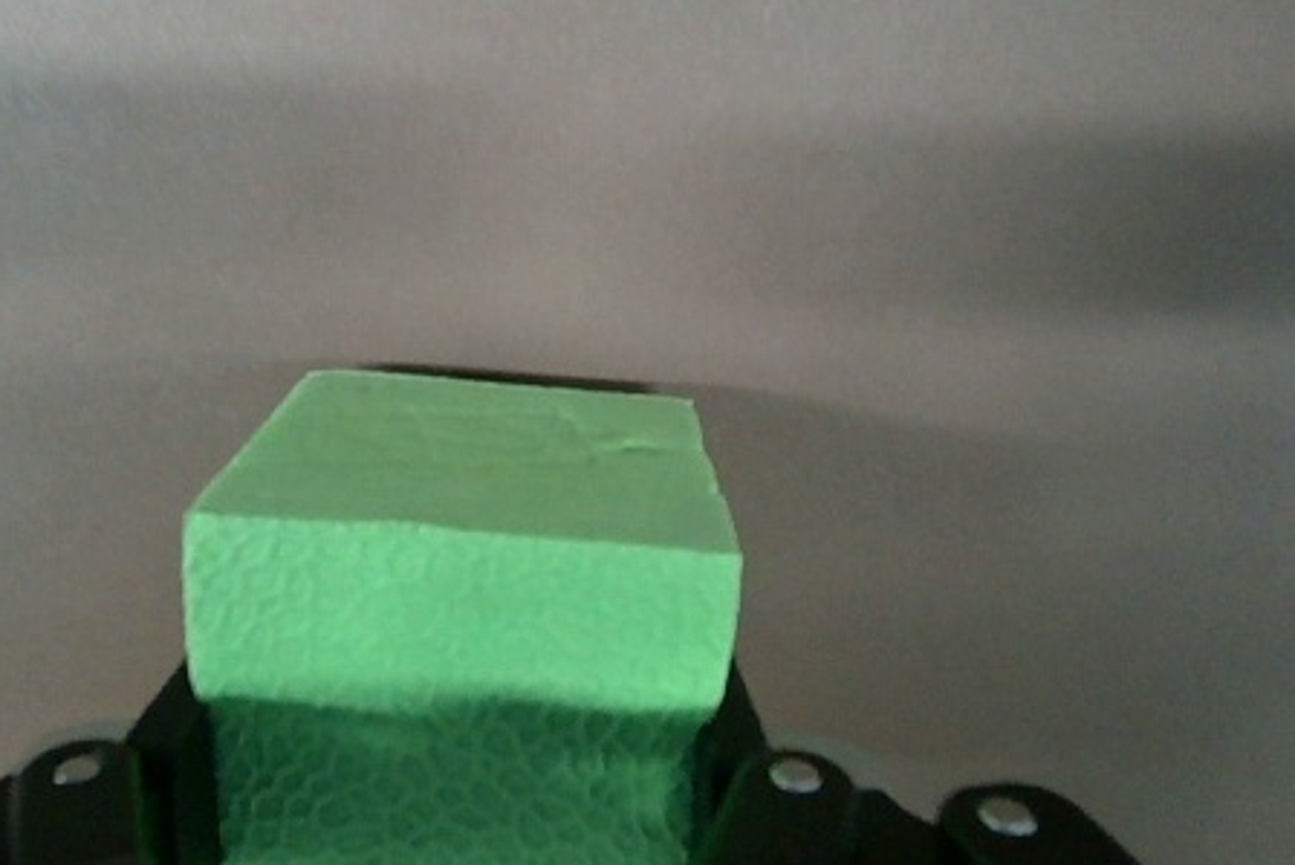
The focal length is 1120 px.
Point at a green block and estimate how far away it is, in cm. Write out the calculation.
Position in the image: (461, 591)
Edge pixels: (192, 666), (726, 666)
Size in the image = 726 − 192 = 534 px
True size ≈ 6.0 cm
Depth = focal length × true size / size in the image = 1120 × 6.0 / 534 = 12.6 cm
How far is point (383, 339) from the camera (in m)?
0.187
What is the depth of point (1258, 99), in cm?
17.7
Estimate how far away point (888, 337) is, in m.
0.186
